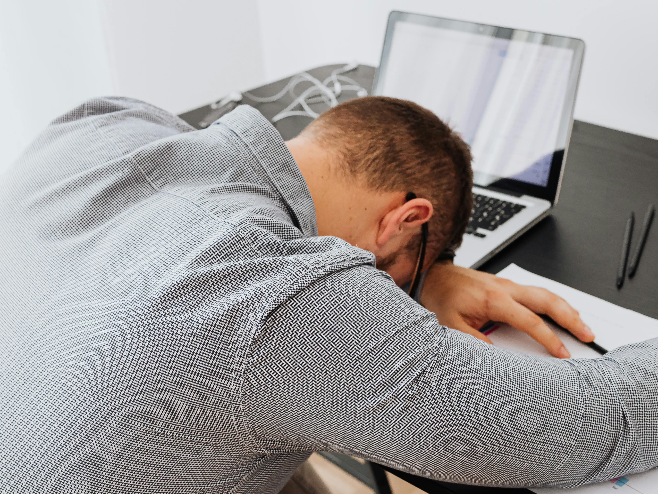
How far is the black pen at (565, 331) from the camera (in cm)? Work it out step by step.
Edge pixels: (538, 315), (605, 354)
Actual size parallel to the image plane ≈ 9.3 cm
Apparent size = √((605 - 538)² + (354 - 315)²) = 78 px
Focal length ≈ 830 px
Distance from the camera = focal length · actual size / apparent size = 830 · 9.3 / 78 = 99.0 cm
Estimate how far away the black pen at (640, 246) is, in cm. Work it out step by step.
Edge pixels: (653, 205), (630, 278)
Actual size parallel to the image plane ≈ 11.4 cm
Apparent size = √((653 - 630)² + (278 - 205)²) = 77 px
Distance from the camera = focal length · actual size / apparent size = 830 · 11.4 / 77 = 122.9 cm
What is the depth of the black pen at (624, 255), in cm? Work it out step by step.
Edge pixels: (632, 210), (618, 288)
Actual size parallel to the image plane ≈ 11.6 cm
Apparent size = √((632 - 618)² + (288 - 210)²) = 79 px
Distance from the camera = focal length · actual size / apparent size = 830 · 11.6 / 79 = 121.9 cm
